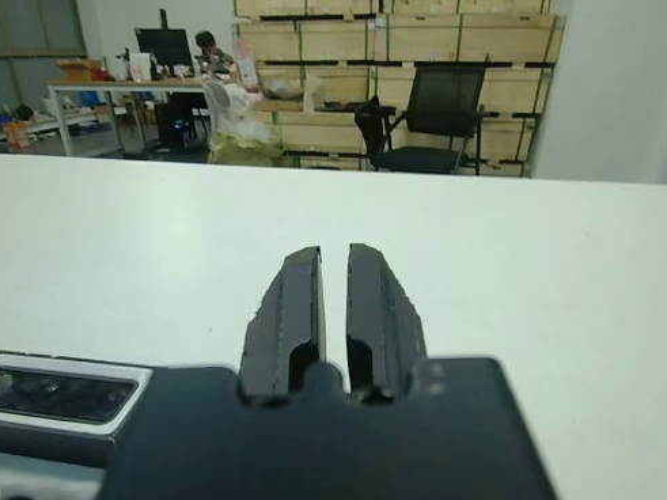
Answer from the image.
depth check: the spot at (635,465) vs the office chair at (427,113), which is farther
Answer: The office chair at (427,113) is farther.
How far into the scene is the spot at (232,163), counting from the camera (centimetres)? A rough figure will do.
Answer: Roughly 249 centimetres.
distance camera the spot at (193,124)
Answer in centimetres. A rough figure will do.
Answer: It's 380 centimetres away.
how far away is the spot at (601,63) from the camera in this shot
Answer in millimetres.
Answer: The camera is 2144 millimetres from the spot at (601,63).
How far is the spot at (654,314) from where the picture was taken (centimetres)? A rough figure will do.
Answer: Its depth is about 29 centimetres.
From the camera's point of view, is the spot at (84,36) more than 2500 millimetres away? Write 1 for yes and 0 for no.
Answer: 1
